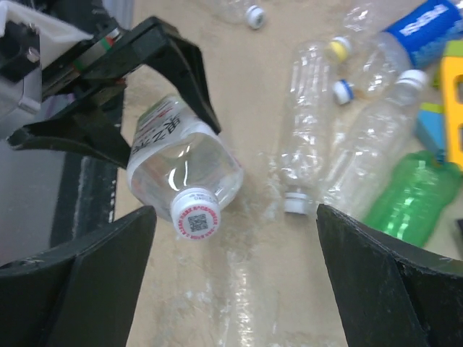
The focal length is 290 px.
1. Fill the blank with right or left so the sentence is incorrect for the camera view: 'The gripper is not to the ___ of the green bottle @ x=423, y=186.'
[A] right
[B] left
B
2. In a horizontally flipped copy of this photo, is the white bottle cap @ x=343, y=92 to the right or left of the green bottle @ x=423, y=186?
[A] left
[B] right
B
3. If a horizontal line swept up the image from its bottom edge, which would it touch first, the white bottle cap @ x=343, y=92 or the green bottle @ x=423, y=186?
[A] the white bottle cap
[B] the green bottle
B
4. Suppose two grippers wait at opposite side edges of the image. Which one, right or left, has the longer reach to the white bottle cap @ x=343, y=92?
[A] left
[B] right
A
